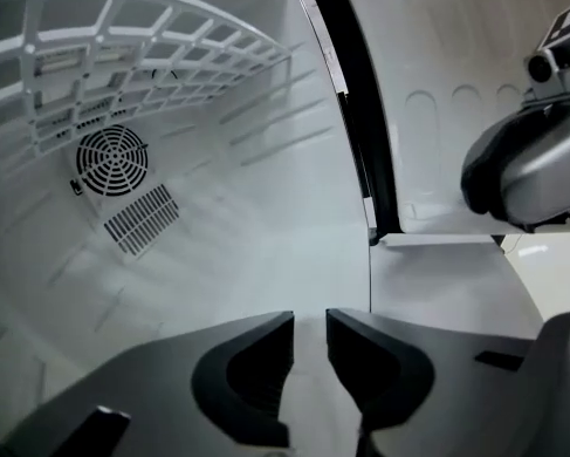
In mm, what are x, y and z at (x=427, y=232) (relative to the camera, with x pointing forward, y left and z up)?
(211, -207, -7)

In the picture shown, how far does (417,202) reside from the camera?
8.24 inches

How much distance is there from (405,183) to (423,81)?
13.4cm

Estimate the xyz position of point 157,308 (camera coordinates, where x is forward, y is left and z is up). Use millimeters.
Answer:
(184, 156, -97)

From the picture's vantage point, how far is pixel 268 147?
10.38 inches

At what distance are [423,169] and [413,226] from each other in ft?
0.277

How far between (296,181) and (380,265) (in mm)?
201

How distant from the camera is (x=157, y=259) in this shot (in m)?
0.196

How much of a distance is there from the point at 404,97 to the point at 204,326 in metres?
0.402

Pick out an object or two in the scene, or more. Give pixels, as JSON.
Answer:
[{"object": "fan vent", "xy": [112, 156]}]

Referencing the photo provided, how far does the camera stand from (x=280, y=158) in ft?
0.885

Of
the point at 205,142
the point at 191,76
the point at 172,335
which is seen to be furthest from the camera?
the point at 205,142

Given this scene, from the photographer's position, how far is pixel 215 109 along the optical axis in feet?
0.816

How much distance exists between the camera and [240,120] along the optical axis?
0.250m

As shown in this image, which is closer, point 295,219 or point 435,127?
point 435,127

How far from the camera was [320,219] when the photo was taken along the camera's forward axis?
308 mm

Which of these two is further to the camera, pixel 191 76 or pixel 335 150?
pixel 335 150

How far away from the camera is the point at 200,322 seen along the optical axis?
22.8 centimetres
